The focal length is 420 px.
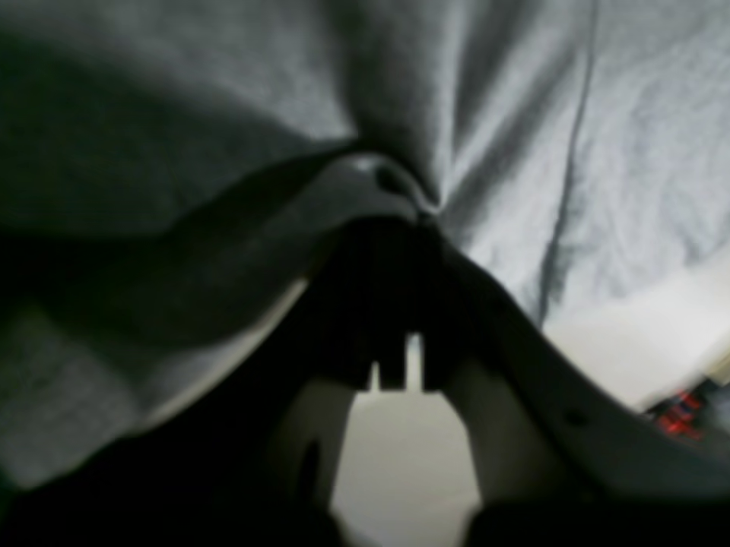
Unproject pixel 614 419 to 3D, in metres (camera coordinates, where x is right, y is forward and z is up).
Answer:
(0.034, 0.054, -0.020)

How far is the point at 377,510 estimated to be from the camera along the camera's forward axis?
29.3 cm

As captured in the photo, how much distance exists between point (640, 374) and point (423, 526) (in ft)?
0.856

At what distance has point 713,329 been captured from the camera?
40.8 centimetres

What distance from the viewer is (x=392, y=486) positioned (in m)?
0.268

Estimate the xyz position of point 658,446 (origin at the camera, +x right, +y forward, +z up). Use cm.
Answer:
(3.7, 4.9, -2.2)

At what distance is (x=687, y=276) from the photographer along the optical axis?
0.256m

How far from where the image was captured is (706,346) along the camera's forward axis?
454 mm

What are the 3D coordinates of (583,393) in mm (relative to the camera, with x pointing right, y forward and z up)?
(32, 59, -18)

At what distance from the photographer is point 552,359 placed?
6.5 cm

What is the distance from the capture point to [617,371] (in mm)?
347

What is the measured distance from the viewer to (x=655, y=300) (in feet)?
0.846

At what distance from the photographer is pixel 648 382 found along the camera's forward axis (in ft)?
1.447
